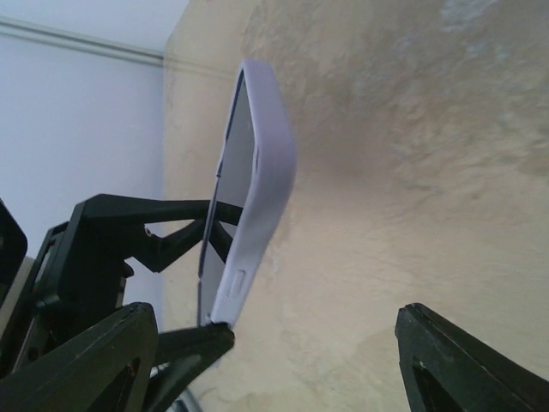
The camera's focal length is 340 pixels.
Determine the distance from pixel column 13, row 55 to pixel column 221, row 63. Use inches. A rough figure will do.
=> around 21 inches
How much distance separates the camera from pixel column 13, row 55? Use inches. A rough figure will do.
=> around 27 inches
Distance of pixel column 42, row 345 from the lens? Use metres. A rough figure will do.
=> around 0.16 metres
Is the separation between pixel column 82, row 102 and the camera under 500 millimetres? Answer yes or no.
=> no
